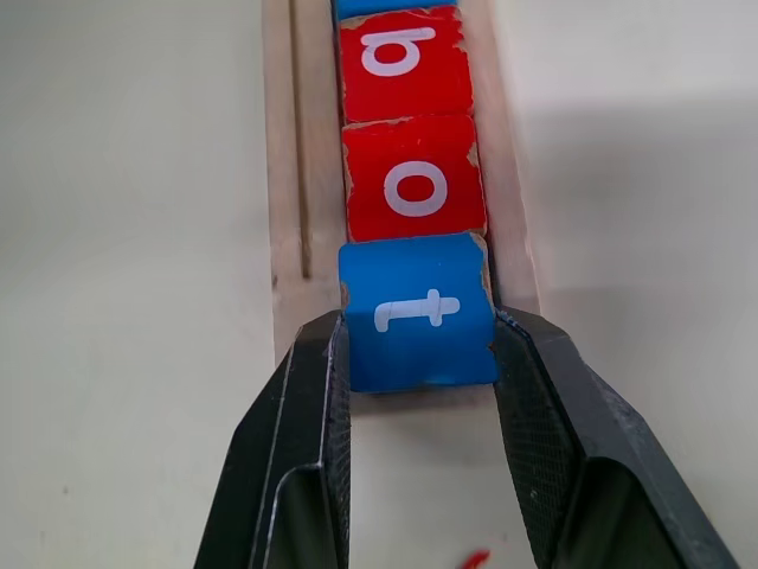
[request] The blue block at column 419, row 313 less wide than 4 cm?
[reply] yes
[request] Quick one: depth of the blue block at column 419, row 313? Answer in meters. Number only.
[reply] 0.092
